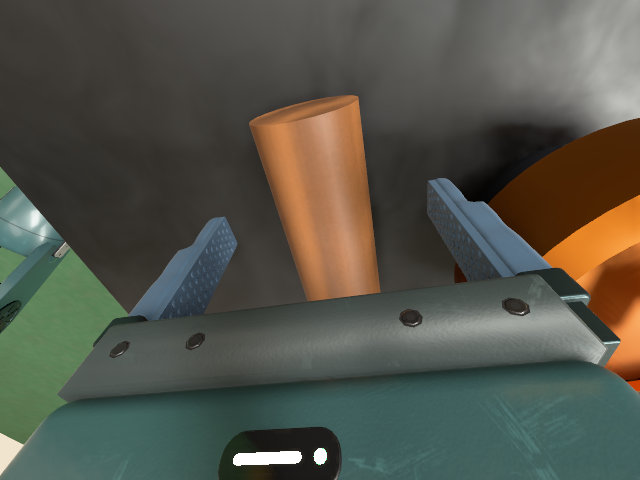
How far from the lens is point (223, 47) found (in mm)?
145

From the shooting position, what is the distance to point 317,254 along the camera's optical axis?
15.3 centimetres

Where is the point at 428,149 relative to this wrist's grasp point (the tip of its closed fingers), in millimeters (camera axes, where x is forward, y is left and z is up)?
(20, -66, 43)

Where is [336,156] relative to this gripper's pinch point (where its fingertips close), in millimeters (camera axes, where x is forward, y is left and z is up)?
(-28, -5, 24)

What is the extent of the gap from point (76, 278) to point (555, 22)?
1965 mm

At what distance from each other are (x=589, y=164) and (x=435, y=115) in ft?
0.256

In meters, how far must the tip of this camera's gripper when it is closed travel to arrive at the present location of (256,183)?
0.065

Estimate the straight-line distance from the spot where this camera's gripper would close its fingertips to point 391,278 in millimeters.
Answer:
112

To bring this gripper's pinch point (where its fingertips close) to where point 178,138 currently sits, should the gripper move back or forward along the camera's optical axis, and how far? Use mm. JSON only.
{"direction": "forward", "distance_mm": 21}

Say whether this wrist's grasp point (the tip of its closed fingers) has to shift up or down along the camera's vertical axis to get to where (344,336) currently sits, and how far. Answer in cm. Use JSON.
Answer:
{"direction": "down", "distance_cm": 3.5}

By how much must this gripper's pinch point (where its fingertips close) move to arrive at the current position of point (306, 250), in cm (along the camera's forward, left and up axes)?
(0.2, 1.0, -2.0)

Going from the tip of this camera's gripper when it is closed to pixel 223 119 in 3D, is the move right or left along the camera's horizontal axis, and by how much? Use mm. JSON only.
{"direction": "left", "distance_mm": 62}

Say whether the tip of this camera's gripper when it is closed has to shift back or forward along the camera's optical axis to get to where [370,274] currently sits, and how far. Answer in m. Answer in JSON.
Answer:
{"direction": "forward", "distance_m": 0.021}

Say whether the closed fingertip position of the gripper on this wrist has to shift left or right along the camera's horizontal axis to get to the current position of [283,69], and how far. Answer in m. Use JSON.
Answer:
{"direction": "left", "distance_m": 0.023}

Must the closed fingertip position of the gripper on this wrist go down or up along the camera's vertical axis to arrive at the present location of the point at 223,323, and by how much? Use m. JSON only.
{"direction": "down", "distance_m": 0.035}

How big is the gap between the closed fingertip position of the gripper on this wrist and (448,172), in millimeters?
93

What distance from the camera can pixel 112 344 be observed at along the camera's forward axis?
7.0cm

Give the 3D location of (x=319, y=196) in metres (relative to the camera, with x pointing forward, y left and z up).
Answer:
(0.132, 0.000, 0.021)

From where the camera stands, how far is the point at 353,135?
0.126m

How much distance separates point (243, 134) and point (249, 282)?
0.420 feet
